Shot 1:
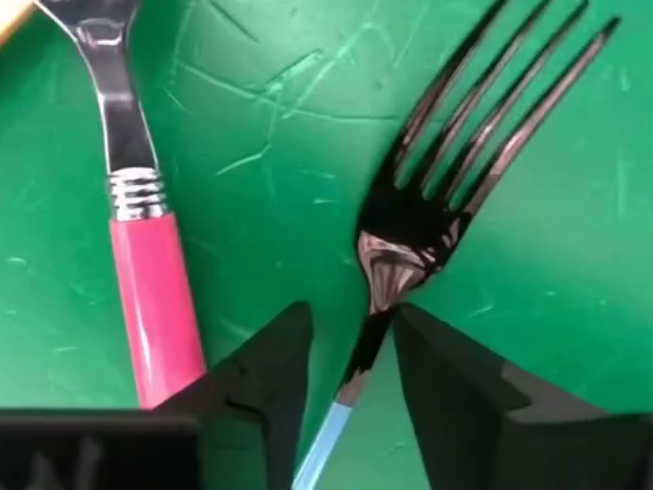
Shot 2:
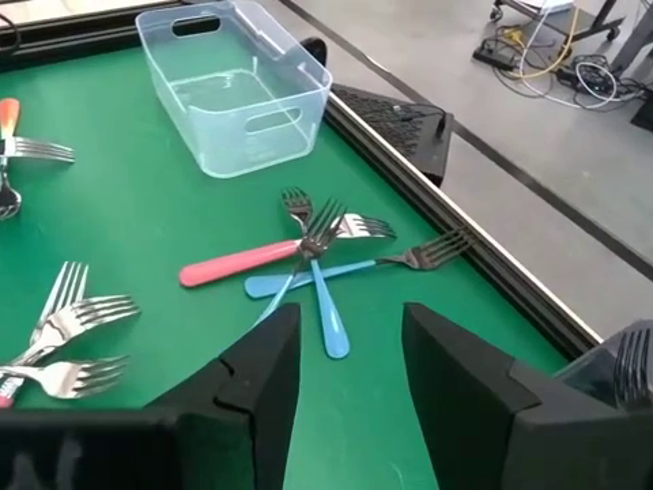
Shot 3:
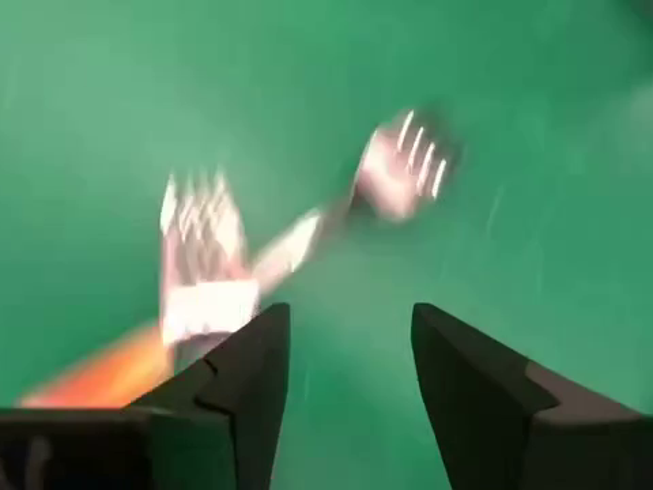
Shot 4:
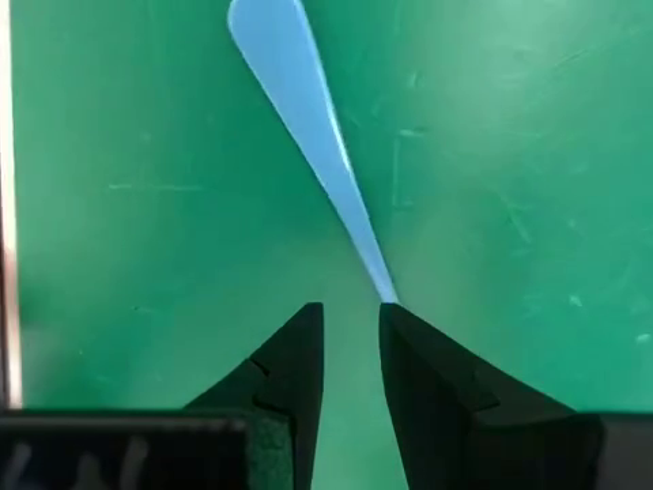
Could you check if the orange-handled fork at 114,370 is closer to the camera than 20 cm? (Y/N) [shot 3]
Y
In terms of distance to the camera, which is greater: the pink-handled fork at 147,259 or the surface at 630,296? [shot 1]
The surface at 630,296, by depth.
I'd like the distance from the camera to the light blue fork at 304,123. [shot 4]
Its depth is about 11.7 cm.
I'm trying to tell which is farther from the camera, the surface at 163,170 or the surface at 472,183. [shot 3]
It's the surface at 472,183.
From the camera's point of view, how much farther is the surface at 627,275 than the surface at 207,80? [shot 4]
The surface at 627,275 sits 2.3 cm further back.
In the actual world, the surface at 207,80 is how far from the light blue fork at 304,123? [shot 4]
About 2.7 cm, straight-line.
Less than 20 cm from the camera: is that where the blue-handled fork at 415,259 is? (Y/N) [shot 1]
Y
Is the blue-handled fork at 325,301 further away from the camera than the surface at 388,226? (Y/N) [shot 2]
N
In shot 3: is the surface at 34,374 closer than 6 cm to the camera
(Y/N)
N
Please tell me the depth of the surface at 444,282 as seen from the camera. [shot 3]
That's 18.8 cm.
